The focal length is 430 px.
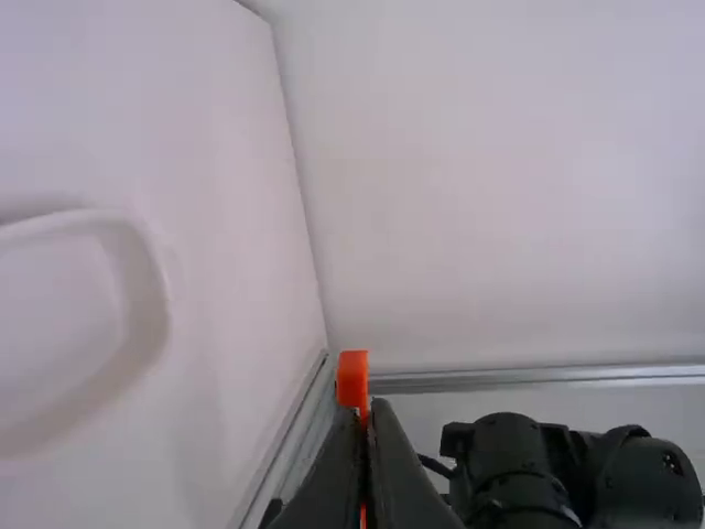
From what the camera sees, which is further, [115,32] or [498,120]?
[498,120]

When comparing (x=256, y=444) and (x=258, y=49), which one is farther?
(x=258, y=49)

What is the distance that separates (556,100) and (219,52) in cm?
59.0

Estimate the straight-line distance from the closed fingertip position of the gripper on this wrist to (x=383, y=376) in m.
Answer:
0.90

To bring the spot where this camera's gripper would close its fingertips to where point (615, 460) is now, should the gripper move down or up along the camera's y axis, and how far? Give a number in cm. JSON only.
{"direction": "down", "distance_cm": 7.9}

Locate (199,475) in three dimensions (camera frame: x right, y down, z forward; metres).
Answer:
(-0.181, 0.231, 0.476)

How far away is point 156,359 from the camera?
1.219 feet

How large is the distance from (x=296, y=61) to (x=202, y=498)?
30.00 inches

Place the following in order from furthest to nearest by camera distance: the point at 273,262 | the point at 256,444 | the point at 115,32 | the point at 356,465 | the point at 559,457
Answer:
the point at 273,262, the point at 256,444, the point at 115,32, the point at 559,457, the point at 356,465

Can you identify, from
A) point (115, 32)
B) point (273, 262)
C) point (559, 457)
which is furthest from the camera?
point (273, 262)

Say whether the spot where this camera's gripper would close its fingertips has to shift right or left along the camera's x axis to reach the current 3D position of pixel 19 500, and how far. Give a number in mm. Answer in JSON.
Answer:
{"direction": "left", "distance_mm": 228}

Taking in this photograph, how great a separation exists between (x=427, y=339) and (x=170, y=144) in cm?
67.4

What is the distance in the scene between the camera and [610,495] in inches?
9.69

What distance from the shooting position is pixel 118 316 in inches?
14.77

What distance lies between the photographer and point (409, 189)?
87.6 centimetres

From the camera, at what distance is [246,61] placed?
0.70m

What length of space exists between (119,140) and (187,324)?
202mm

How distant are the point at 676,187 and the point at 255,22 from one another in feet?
2.71

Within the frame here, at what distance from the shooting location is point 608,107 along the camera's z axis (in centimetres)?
77.8

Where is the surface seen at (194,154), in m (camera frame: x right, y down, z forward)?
(-0.205, -0.139, 0.523)

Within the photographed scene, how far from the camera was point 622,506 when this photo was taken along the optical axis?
0.25 meters

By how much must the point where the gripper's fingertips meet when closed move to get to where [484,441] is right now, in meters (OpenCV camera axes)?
(0.075, 0.073, 0.171)

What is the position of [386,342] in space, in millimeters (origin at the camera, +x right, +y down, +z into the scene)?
(55, 167, 978)

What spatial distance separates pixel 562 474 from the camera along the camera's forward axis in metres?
0.26

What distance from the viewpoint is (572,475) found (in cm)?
25.8

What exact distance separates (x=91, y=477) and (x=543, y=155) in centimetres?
83.2

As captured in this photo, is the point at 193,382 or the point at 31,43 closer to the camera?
the point at 31,43
